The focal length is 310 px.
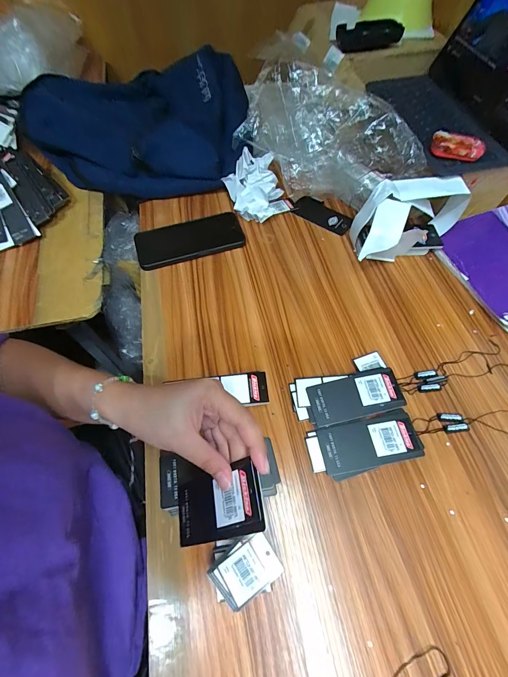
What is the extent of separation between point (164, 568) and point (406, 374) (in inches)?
13.44

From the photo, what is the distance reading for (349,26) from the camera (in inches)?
21.63

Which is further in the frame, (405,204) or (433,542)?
(405,204)

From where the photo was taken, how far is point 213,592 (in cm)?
28.8

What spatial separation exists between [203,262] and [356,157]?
30.1cm

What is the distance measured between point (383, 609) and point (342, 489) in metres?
0.100

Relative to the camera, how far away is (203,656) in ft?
0.875

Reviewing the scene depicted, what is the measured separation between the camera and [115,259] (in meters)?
0.534

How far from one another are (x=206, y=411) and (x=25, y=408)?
0.160 metres

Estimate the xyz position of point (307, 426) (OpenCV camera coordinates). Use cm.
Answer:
(6.2, 10.2, 36.2)

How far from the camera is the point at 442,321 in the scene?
43.6 centimetres

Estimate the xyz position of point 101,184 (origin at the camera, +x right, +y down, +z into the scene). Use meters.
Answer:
(-0.279, -0.282, 0.571)

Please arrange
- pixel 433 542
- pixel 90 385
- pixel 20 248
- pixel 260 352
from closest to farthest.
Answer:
pixel 90 385 < pixel 433 542 < pixel 260 352 < pixel 20 248

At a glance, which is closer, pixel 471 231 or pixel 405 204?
pixel 405 204

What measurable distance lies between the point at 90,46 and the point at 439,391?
114.9 cm

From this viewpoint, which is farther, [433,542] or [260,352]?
[260,352]

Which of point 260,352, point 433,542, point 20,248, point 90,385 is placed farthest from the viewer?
point 20,248

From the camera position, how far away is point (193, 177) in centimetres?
56.0

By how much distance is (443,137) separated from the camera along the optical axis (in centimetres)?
43.6

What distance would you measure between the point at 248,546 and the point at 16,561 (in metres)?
0.177

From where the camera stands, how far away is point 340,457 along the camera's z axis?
34.2cm

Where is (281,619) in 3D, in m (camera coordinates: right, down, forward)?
(0.024, 0.250, 0.277)

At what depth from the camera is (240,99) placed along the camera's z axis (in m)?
0.651
